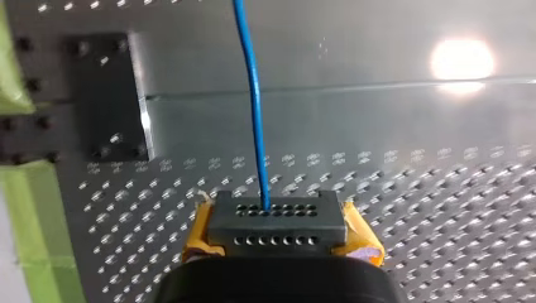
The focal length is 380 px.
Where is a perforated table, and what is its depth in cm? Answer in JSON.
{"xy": [410, 208], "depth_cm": 30.9}
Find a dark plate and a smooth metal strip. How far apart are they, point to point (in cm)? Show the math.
Dark plate: pixel (104, 95), depth ≈ 29.4 cm
Smooth metal strip: pixel (328, 119), depth ≈ 29.2 cm
Difference across the image ≈ 17.3 cm
Depth difference = 29.4 − 29.2 = 0.2 cm
Straight-line distance = √(difference across the image² + depth difference²) = √(17.3² + 0.2²) = 17.3 cm
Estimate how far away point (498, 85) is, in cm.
27.8
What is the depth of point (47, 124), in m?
0.305
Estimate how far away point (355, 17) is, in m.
0.271
